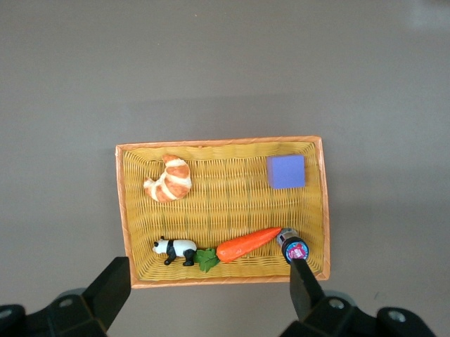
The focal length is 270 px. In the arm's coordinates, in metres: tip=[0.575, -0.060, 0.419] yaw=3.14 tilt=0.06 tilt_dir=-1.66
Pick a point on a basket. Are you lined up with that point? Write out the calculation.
Basket: pixel (232, 203)
Going straight down, the gripper lands at: (221, 195)
Gap right in the image ~ 0.022 m
Gap up in the image ~ -0.016 m
Image right, in the arm's axes = (cos(yaw), sin(yaw)) = (cos(3.14), sin(3.14)) = (-1.000, 0.002)
Image up, in the arm's axes = (-sin(yaw), cos(yaw)) = (-0.002, -1.000)
Move = gap right * image right + gap up * image up = 0.022 * (-1.000, 0.002) + (-0.016) * (-0.002, -1.000) = (-0.022, 0.016) m
Goal = tip + move = (0.575, -0.060) + (-0.022, 0.016) = (0.553, -0.044) m
Length of the move = sqrt((-0.022)**2 + 0.016**2) = 0.027 m
Lined up (within 0.02 m)? 0.027 >= 0.02, so no
